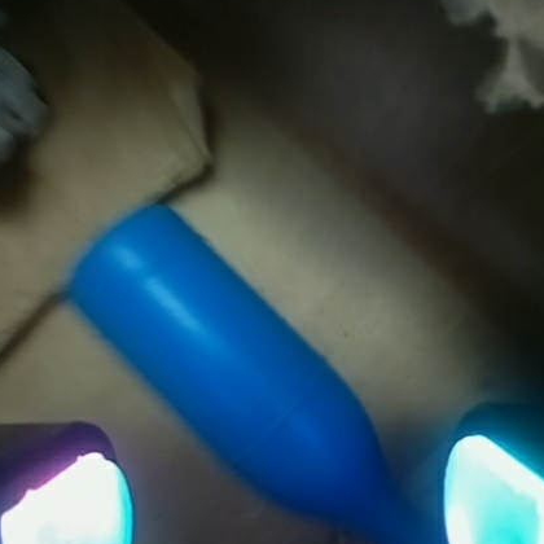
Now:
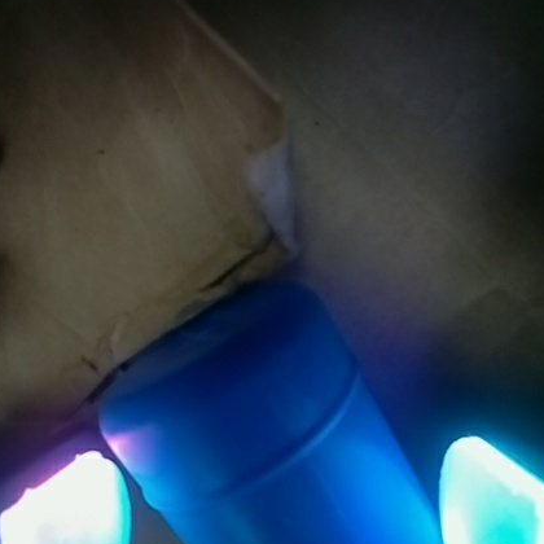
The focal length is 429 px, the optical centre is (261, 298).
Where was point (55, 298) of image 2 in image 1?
[68, 199]
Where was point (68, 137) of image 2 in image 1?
[83, 103]
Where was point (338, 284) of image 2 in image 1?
[245, 184]
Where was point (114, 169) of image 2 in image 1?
[110, 120]
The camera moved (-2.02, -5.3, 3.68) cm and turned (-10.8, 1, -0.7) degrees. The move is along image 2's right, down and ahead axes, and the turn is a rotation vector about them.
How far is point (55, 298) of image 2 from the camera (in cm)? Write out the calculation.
Match in image 1: (68, 199)
Lens distortion: small
Without the rotation = (68, 199) rotated by (10.8, -1, 0.7) degrees = (48, 105)
Shift in y = 105 − 298 = -193 px
Pixels from centre = 105 − 298 = -193 px
Depth = (focal length × move down − pixels from centre × move ahead) / shift = (429 × (-5.3) − (-193) × 3.68) / (-193) = (-2273.7 − (-710.24)) / (-193) = -1563.46 / (-193) = 8.1 cm
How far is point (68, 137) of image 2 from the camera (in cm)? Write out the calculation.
Match in image 1: (83, 103)
Lens distortion: too large to triangulate
Estimated depth ≈ 7.3 cm
